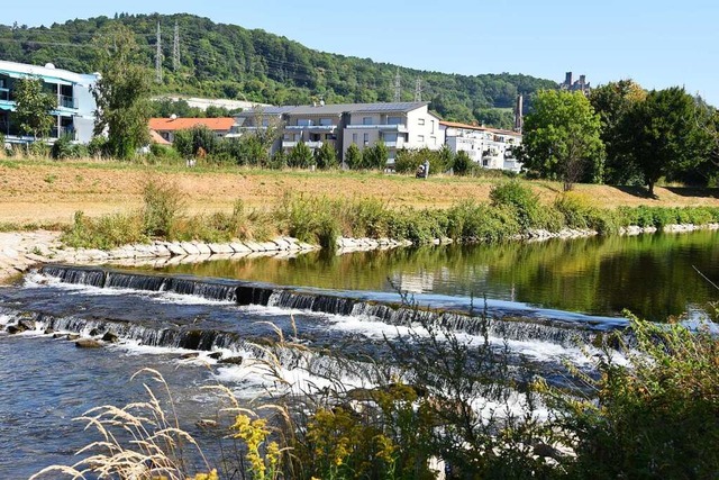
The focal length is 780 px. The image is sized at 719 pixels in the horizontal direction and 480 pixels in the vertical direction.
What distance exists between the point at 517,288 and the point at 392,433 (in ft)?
52.9

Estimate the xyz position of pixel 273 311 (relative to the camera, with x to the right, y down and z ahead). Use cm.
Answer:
(-176, 147, 1593)

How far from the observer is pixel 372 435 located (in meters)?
4.47

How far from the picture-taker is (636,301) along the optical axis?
1852 cm

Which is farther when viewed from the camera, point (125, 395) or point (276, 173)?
point (276, 173)

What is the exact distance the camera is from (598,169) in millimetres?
65875

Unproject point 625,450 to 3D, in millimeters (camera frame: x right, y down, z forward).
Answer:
(1449, 1146, 4242)

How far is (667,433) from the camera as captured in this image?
4.05 meters

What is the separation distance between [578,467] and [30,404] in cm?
772

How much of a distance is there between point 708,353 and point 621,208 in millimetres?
44411

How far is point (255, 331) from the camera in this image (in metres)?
13.7

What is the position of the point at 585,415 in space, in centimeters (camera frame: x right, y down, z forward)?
(139, 108, 478)

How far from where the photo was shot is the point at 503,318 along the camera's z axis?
13.9 metres

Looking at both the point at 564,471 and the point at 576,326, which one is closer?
the point at 564,471

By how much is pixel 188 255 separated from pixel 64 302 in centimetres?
864

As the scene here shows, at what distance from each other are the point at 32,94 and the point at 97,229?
3261 cm

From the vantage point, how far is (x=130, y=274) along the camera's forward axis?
722 inches

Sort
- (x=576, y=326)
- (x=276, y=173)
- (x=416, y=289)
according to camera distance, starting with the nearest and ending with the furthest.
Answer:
(x=576, y=326)
(x=416, y=289)
(x=276, y=173)

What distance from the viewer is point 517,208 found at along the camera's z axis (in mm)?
39031

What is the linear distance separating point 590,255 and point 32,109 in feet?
127

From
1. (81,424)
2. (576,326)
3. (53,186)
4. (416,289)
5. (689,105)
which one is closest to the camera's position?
(81,424)

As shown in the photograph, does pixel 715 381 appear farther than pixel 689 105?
No

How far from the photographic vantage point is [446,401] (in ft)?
15.1
